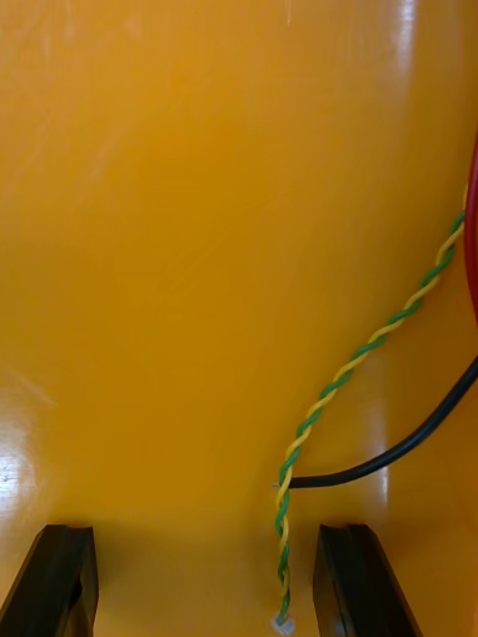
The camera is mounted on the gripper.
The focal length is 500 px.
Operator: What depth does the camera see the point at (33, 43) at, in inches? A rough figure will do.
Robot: 3 inches.
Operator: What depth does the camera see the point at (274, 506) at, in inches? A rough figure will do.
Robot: 4 inches.
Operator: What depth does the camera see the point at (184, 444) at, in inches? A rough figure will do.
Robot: 4 inches.
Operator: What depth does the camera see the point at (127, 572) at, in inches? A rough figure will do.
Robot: 4 inches.
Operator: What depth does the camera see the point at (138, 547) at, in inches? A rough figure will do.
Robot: 4 inches.
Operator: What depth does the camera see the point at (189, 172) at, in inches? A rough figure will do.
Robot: 3 inches.
